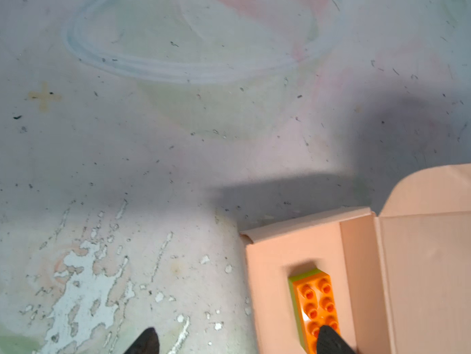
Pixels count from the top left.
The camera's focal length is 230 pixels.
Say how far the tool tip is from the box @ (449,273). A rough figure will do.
16 centimeters
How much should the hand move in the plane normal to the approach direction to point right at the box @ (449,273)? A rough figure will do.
right: 15 centimeters and down: 2 centimeters
